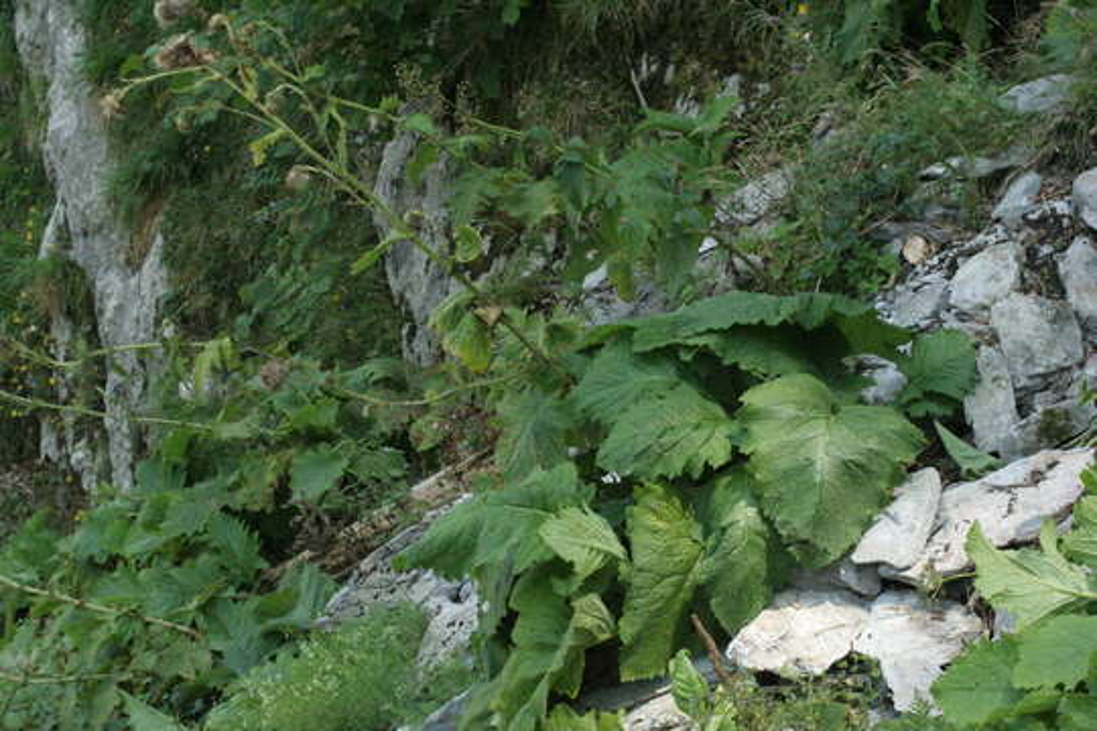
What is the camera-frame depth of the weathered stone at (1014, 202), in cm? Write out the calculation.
Opposite edges: (1037, 172), (1001, 223)
Actual size parallel to the image plane ≈ 20.5 cm
Size in the image = √((1037 − 1001)² + (223 − 172)²) = 62 px
Focal length ≈ 1280 px
Distance from the camera = focal length × actual size ÷ size in the image = 1280 × 20.5 ÷ 62 = 423.2 cm
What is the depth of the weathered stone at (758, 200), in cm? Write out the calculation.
Opposite edges: (720, 222), (791, 173)
Actual size parallel to the image plane ≈ 33.3 cm
Size in the image = √((791 − 720)² + (222 − 173)²) = 86 px
Distance from the camera = focal length × actual size ÷ size in the image = 1280 × 33.3 ÷ 86 = 495.6 cm
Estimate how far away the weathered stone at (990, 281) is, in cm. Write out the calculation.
Opposite edges: (948, 303), (1023, 254)
Actual size parallel to the image plane ≈ 28.0 cm
Size in the image = √((1023 − 948)² + (303 − 254)²) = 90 px
Distance from the camera = focal length × actual size ÷ size in the image = 1280 × 28.0 ÷ 90 = 398.2 cm
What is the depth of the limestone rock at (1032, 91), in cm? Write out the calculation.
Opposite edges: (1001, 100), (1073, 82)
Actual size parallel to the image plane ≈ 26.0 cm
Size in the image = √((1073 − 1001)² + (100 − 82)²) = 74 px
Distance from the camera = focal length × actual size ÷ size in the image = 1280 × 26.0 ÷ 74 = 449.7 cm
